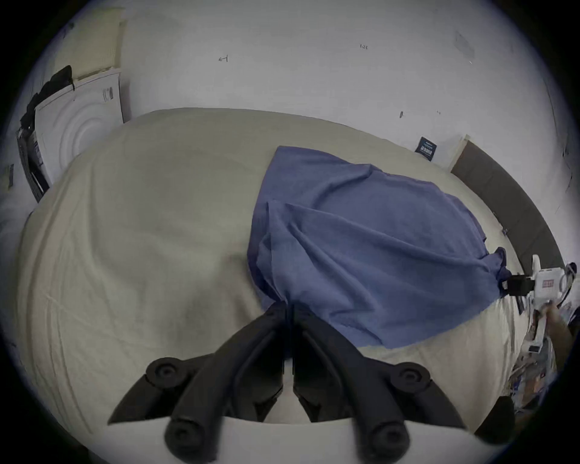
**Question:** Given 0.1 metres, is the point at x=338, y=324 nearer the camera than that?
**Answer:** No.

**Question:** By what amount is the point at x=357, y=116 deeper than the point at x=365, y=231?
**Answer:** Around 0.521 metres.

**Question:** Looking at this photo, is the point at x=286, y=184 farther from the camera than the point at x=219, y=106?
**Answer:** No.

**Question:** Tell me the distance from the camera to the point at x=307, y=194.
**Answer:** Around 0.228 metres.

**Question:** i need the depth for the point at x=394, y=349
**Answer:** Around 0.147 metres.

